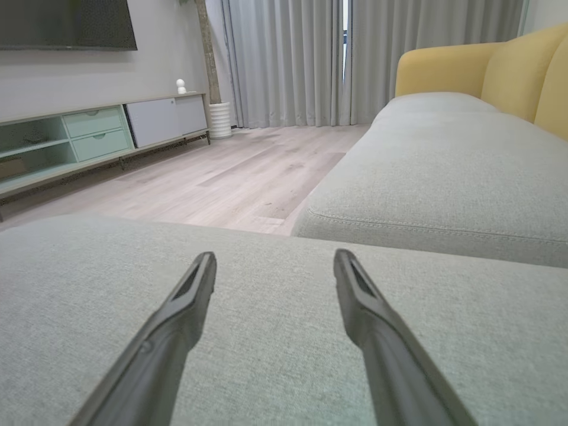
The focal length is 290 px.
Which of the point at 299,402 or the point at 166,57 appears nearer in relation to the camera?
the point at 299,402

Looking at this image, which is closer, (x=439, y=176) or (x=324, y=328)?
(x=324, y=328)

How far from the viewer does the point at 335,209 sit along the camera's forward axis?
0.473m

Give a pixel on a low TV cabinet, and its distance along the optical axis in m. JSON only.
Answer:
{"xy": [70, 136], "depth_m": 1.752}

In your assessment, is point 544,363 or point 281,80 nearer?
point 544,363

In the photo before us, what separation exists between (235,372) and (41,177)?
6.558 feet

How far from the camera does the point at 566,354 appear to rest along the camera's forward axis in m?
0.162

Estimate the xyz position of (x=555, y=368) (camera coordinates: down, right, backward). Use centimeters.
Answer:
(8.6, 15.0, -15.4)

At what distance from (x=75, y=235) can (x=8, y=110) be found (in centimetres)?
206.8

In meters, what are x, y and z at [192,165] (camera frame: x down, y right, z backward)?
(-0.360, -0.698, -2.229)

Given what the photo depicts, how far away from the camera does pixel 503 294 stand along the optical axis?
8.55 inches

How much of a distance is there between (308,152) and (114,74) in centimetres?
166.6

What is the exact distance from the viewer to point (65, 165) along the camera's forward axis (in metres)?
1.776

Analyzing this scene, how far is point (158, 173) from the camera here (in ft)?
6.904

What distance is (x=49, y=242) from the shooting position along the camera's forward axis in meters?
0.350

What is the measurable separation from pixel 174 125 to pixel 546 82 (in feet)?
7.732

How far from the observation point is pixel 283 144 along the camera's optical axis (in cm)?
267.9

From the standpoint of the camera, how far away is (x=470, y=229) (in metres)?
0.392
